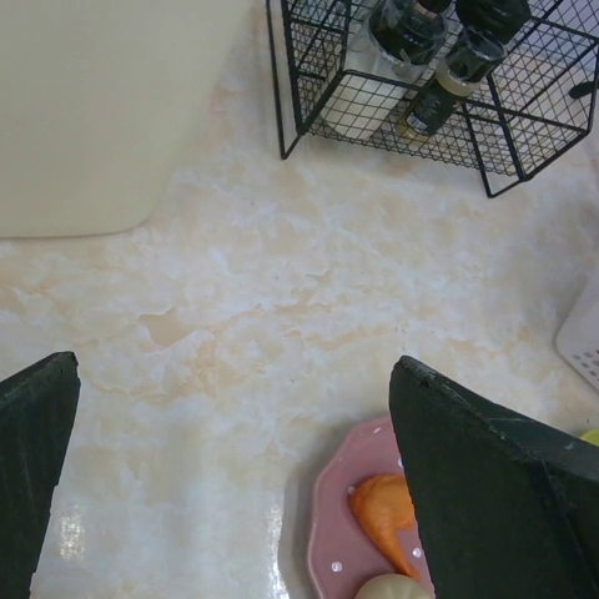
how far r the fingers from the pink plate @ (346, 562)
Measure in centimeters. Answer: 28.4 centimeters
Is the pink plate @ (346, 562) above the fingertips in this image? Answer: no
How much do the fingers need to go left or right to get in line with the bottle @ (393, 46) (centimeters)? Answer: 12.7 centimeters right
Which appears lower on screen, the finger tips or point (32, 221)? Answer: the finger tips
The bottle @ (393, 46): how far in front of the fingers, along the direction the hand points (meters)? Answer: 0.336 meters
